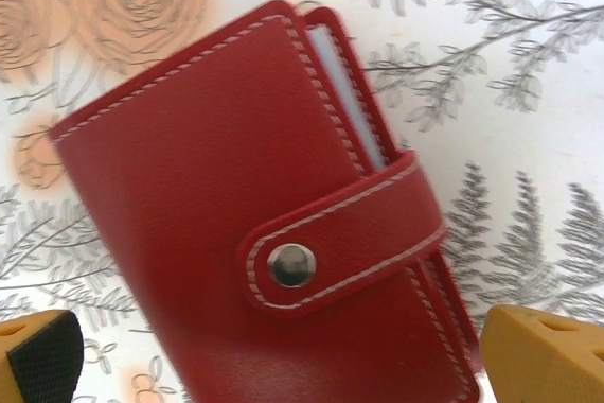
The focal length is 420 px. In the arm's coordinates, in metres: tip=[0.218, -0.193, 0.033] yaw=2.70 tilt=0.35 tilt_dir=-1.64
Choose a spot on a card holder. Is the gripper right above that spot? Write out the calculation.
Card holder: at (255, 239)
Where the gripper would land: (280, 326)
Gap right in the picture ≈ -0.004 m
Gap up in the picture ≈ 0.021 m
Picture right, in the arm's axes = (cos(yaw), sin(yaw)) = (cos(2.70), sin(2.70)) = (-0.904, 0.427)
Picture up, in the arm's axes = (-sin(yaw), cos(yaw)) = (-0.427, -0.904)
Move = gap right × picture right + gap up × picture up = -0.004 × (-0.904, 0.427) + 0.021 × (-0.427, -0.904) = (-0.005, -0.021) m
Goal = tip + move = (0.218, -0.193) + (-0.005, -0.021) = (0.213, -0.214) m
Distance to move = √((-0.005)² + (-0.021)²) = 0.022 m
Lined up (within 0.02 m)? 0.022 ≥ 0.02, so no
